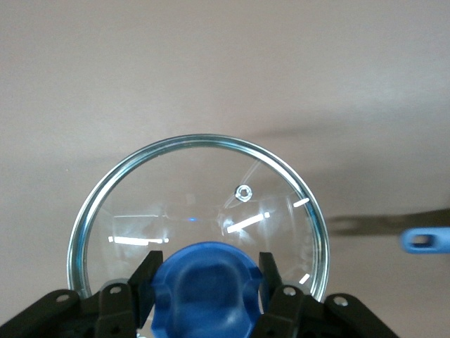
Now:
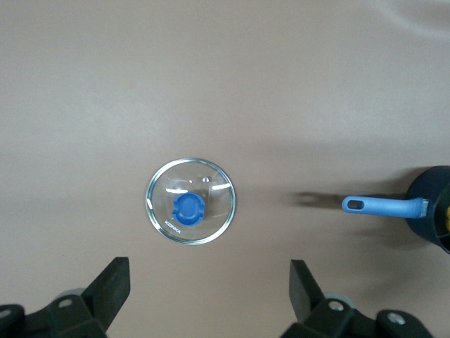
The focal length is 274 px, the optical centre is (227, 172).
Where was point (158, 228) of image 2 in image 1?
hidden
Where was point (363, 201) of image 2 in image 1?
[435, 235]
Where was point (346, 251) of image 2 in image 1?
[405, 290]
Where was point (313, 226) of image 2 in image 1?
[355, 260]
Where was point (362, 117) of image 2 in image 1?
[413, 102]
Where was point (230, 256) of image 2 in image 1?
hidden
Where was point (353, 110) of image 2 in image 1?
[398, 94]
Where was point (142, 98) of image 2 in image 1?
[101, 116]
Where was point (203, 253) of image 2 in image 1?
hidden
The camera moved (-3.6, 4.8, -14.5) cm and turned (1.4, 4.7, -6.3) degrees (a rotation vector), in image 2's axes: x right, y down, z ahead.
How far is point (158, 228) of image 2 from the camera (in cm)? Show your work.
In image 1: hidden, so can't triangulate
Estimated depth ≈ 53.7 cm
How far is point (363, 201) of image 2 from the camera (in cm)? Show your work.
In image 1: (435, 235)
Lens distortion: small
Corrected for the turn = (435, 235) rotated by (-1.4, -4.7, 6.3) degrees = (395, 259)
Parallax in y = 259 - 201 = 58 px
Pixels from centre = 259 - 172 = 87 px
Depth = (focal length × move down - pixels from centre × move ahead) / parallax = (274 × 4.8 - 87 × (-14.5)) / 58 = (1315.2 - (-1261.5)) / 58 = 2576.7 / 58 = 44.4 cm
